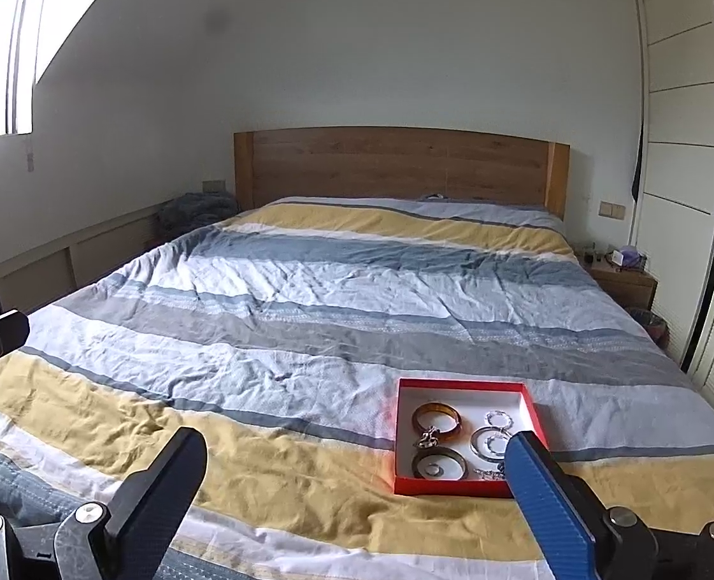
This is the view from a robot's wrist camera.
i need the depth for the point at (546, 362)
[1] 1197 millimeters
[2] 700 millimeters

[2] 700 millimeters

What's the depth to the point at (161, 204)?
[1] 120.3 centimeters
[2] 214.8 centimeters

[2] 214.8 centimeters

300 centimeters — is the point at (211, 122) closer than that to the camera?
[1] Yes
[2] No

[1] Yes

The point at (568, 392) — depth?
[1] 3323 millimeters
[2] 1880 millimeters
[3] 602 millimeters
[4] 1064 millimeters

[3] 602 millimeters

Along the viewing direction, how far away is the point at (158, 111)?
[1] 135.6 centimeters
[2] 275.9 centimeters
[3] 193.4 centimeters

[3] 193.4 centimeters

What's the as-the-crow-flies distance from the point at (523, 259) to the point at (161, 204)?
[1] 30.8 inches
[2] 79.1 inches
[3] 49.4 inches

[2] 79.1 inches

